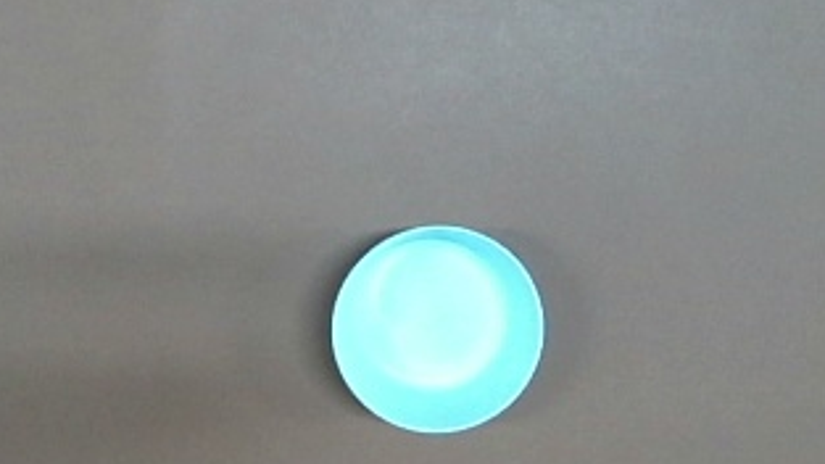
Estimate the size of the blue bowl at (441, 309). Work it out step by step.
Actual size ≈ 12.1 cm
Edges: (333, 329), (541, 329)
Apparent size = 541 − 333 = 208 px
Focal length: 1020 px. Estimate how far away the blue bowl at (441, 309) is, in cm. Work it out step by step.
Distance from the camera = focal length × actual size / apparent size = 1020 × 12.1 / 208 = 59.3 cm
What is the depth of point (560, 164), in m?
0.614
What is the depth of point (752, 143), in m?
0.608
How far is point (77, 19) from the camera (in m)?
0.614
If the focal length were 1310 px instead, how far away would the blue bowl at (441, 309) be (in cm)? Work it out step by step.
Distance from the camera = focal length × actual size / apparent size = 1310 × 12.1 / 208 = 76.2 cm
